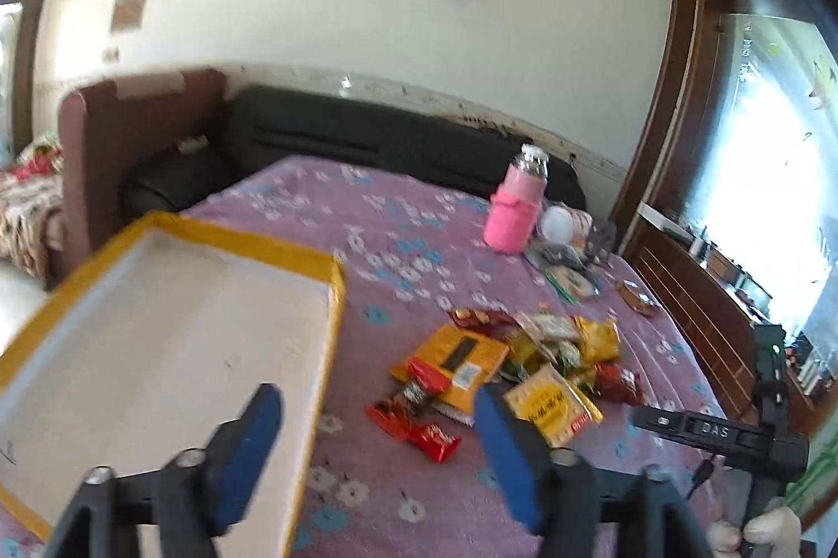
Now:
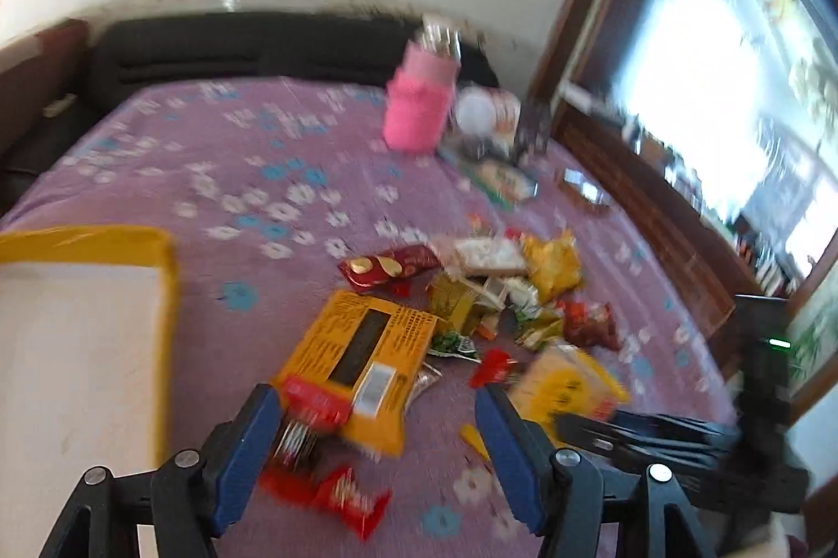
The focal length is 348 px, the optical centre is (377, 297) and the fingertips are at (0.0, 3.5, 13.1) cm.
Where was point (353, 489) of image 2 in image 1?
[439, 430]
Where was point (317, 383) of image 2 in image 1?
[431, 366]
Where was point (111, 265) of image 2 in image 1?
[290, 272]
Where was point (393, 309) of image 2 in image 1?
[481, 338]
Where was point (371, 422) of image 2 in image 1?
[464, 391]
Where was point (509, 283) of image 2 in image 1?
[562, 344]
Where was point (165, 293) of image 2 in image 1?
[335, 299]
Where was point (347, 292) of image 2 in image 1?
[451, 327]
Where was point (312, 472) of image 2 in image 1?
[413, 419]
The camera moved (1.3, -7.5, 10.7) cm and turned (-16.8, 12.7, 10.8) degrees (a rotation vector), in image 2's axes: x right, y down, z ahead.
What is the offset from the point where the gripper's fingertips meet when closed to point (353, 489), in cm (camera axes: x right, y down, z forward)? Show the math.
In image 1: (439, 430)
Lens distortion: large, but it has little effect on this depth
Corrected for the turn = (439, 430) rotated by (16.8, -12.7, -10.8) degrees = (372, 315)
Shift in y = 315 − 489 = -174 px
Pixels from centre = 315 − 297 = 18 px
Depth = (focal length × move down − pixels from centre × move ahead) ÷ shift = (348 × (-7.5) − 18 × 10.7) ÷ (-174) = (-2610 − 192.6) ÷ (-174) = -2802.6 ÷ (-174) = 16.1 cm
Right of the camera ≈ -1.2 cm
Down from the camera ≈ 10.0 cm
From the fingertips = (right, down, depth) − fingertips = (-1.2, 10.0, 16.1) − (0.0, 3.5, 13.1) = (-1.2, 6.5, 3.0) cm
Between the fingers? no
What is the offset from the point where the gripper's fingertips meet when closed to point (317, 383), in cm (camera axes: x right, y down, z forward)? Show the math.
In image 1: (431, 366)
Lens distortion: small
Corrected for the turn = (431, 366) rotated by (16.8, -12.7, -10.8) degrees = (355, 259)
Shift in y = 259 − 383 = -124 px
Pixels from centre = 259 − 297 = -38 px
Depth = (focal length × move down − pixels from centre × move ahead) ÷ shift = (348 × (-7.5) − (-38) × 10.7) ÷ (-124) = (-2610 − (-406.6)) ÷ (-124) = -2203.4 ÷ (-124) = 17.8 cm
Right of the camera = (x − centre x) × depth ÷ focal length = (317 − 377) × 17.8 ÷ 348 = -3.1 cm
Down from the camera = (y − centre y) × depth ÷ focal length = (383 − 297) × 17.8 ÷ 348 = 4.4 cm
From the fingertips = (right, down, depth) − fingertips = (-3.1, 4.4, 17.8) − (0.0, 3.5, 13.1) = (-3.1, 0.9, 4.7) cm
Between the fingers? no
